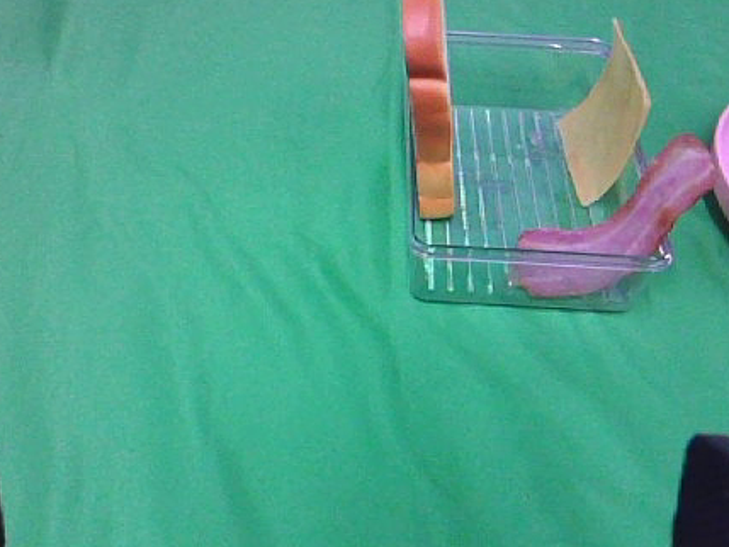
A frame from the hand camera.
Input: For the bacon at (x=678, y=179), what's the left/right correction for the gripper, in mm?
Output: 178 mm right
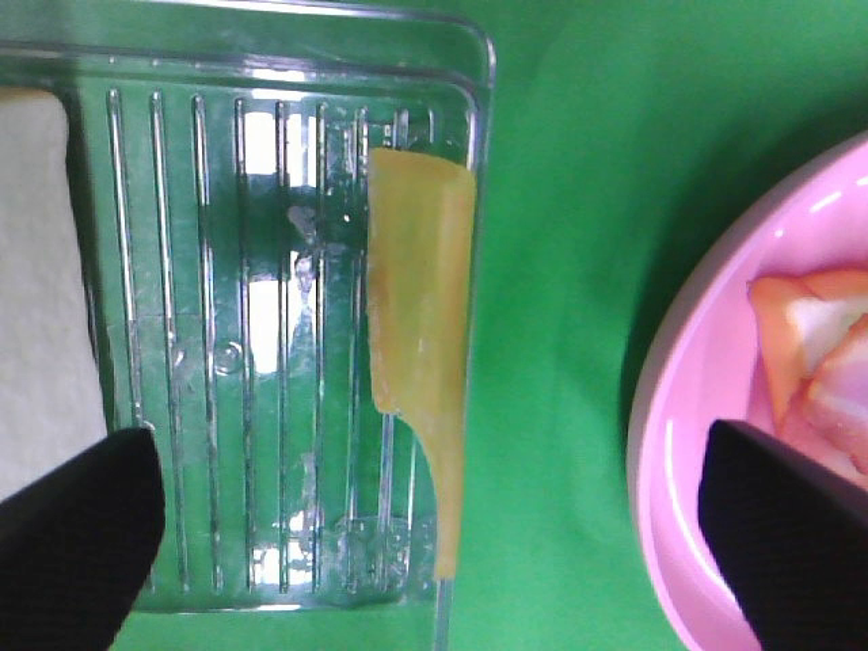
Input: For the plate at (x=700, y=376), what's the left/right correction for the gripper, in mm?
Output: 87 mm right
